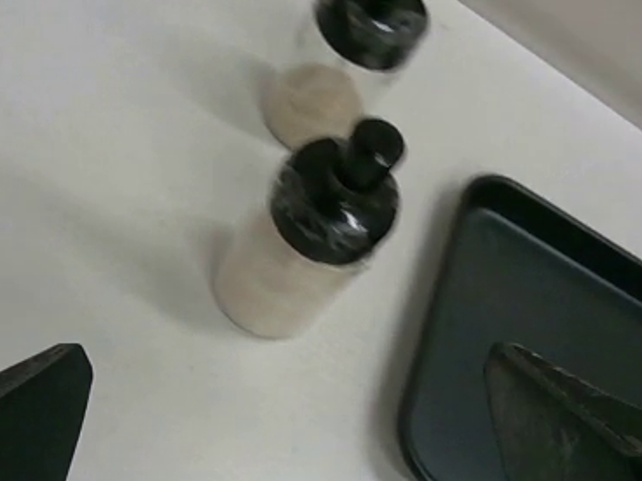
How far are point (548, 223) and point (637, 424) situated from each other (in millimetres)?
422

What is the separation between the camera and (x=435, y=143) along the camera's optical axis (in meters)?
0.510

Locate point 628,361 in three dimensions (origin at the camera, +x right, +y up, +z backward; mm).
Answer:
(219, -87, -482)

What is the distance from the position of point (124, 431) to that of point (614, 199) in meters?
0.436

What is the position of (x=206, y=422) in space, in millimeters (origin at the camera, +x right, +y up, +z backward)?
(-58, -93, -339)

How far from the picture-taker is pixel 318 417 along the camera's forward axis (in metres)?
0.365

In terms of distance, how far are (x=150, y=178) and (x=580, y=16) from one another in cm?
43.3

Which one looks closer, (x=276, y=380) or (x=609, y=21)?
(x=276, y=380)

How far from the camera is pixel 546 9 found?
62.9 centimetres

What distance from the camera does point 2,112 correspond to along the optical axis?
379mm

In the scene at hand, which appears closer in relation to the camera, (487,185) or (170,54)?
(170,54)

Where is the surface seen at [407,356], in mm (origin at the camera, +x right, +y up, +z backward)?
(52, -70, -408)

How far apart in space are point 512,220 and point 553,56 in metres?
0.221

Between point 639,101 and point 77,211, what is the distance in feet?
1.746

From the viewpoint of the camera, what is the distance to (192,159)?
416 millimetres

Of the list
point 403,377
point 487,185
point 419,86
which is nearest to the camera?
point 403,377

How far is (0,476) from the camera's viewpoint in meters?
0.106

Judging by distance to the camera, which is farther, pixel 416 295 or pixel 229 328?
pixel 416 295

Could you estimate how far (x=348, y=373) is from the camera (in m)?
0.386

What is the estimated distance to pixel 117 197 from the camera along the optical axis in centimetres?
38.2

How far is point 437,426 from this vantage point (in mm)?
391

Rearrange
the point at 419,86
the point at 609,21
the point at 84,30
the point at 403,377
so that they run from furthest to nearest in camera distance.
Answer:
the point at 609,21
the point at 419,86
the point at 84,30
the point at 403,377

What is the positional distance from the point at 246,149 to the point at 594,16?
370mm
